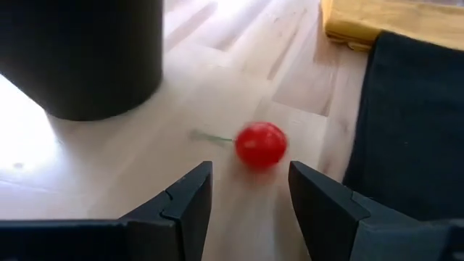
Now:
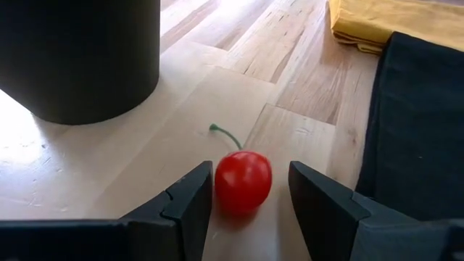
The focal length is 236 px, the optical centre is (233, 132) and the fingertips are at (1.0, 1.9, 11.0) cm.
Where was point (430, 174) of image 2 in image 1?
[414, 160]
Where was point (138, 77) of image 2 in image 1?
[141, 77]
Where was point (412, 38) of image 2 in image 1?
[399, 36]
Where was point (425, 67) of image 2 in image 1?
[412, 62]
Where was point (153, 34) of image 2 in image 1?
[155, 34]
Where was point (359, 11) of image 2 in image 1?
[349, 12]
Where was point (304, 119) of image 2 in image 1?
[298, 112]
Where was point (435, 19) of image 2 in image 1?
[422, 18]
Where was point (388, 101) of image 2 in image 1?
[376, 96]
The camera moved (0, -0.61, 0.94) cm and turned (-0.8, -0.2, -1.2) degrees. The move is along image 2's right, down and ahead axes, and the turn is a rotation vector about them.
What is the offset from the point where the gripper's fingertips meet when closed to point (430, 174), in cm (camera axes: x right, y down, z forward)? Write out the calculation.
In image 1: (414, 160)
Lens distortion: small
With the camera's turn undone = (414, 160) rotated by (0.8, 0.2, 1.2) degrees = (414, 161)
Disparity in x = 414 - 430 = -16 px
Pixels from centre = 414 - 233 = 181 px
Depth = (focal length · move right - pixels from centre · move ahead) / disparity = (236 · 0 - 181 · 0.94) / (-16) = (0 - 170.14) / (-16) = -170.14 / (-16) = 10.6 cm
Right of the camera ≈ 9.0 cm
Down from the camera ≈ 1.9 cm
From the fingertips = (right, down, depth) - fingertips = (9.0, 1.9, 10.6) - (1.0, 1.9, 11.0) = (8.0, 0.0, -0.4) cm
Between the fingers? no
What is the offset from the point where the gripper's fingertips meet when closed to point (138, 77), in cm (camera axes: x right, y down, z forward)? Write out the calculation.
In image 1: (141, 77)
Lens distortion: small
With the camera's turn undone = (141, 77) rotated by (0.8, 0.2, 1.2) degrees = (143, 72)
Disparity in x = 143 - 138 = 5 px, too small to triangulate
Depth by eye ≈ 12.8 cm
Right of the camera = (x - centre x) · depth / focal length = (138 - 233) · 12.8 / 236 = -5.2 cm
Down from the camera = (y - centre y) · depth / focal length = (77 - 132) · 12.8 / 236 = -3.0 cm
From the fingertips = (right, down, depth) - fingertips = (-5.2, -3.0, 12.8) - (1.0, 1.9, 11.0) = (-6.2, -4.9, 1.8) cm
Between the fingers? no
